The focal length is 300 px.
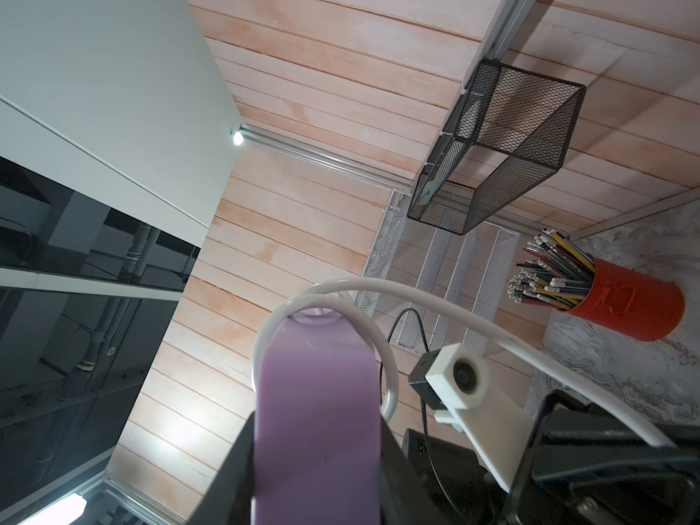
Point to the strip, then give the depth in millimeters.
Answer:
(317, 400), 77 millimeters

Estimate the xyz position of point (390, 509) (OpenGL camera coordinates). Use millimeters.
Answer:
(9, -52, -70)

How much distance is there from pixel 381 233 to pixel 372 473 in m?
0.688

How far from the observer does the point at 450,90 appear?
20.63 inches

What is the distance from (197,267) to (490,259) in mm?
799

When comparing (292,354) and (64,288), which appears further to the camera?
(64,288)

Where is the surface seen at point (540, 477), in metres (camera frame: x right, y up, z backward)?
(0.106, -0.113, -0.183)

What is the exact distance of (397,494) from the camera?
2.67 inches

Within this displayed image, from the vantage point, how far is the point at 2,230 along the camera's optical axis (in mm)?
1529

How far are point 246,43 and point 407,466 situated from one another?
0.724 meters

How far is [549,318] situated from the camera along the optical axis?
0.769 m

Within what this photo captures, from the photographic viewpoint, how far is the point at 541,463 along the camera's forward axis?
187 mm

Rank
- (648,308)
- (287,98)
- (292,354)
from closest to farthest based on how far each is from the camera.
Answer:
1. (292,354)
2. (648,308)
3. (287,98)

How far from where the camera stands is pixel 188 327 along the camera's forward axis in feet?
2.727

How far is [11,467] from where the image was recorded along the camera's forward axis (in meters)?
1.774

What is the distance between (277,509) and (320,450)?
17 millimetres

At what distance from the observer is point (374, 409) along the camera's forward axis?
7.9 cm

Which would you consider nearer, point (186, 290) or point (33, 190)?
point (186, 290)
